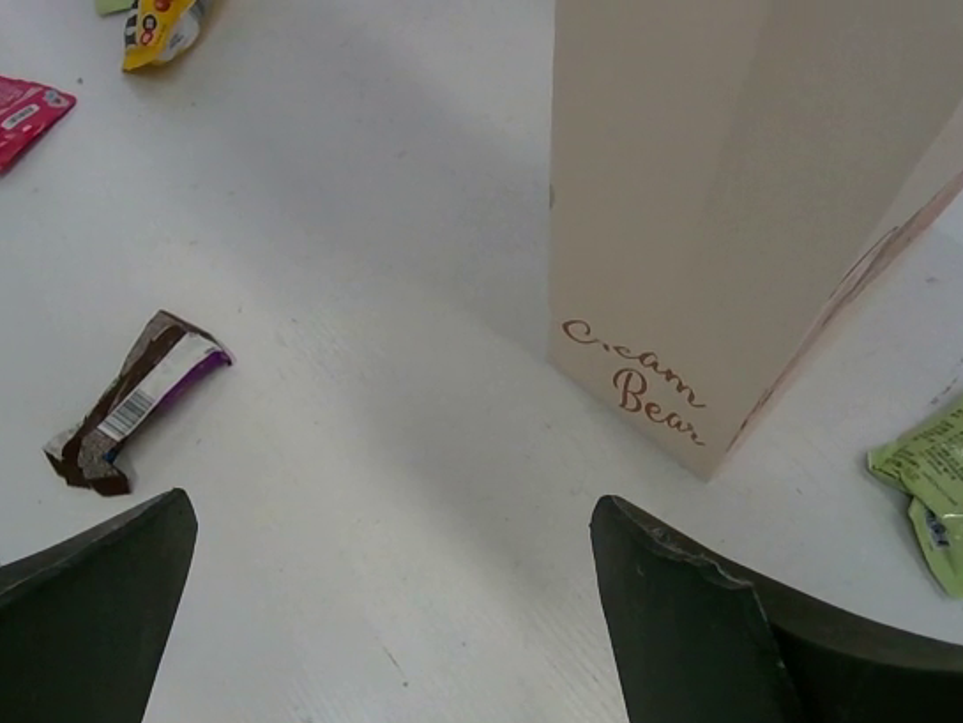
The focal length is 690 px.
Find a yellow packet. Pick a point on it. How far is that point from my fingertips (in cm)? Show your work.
Where the fingertips would meet: at (391, 512), depth ~ 14.9 cm
Yellow packet: at (163, 27), depth ~ 50.1 cm
Ahead = object depth - fingertip depth = 50.1 - 14.9 = 35.2 cm
Right of the fingertips ~ -18.2 cm
Down from the fingertips ~ -31.5 cm
Total distance = sqrt(ahead**2 + right**2 + down**2) = sqrt(35.2**2 + (-18.2)**2 + (-31.5)**2) = 50.6 cm
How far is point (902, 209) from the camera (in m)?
0.194
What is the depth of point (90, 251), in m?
0.474
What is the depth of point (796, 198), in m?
0.201
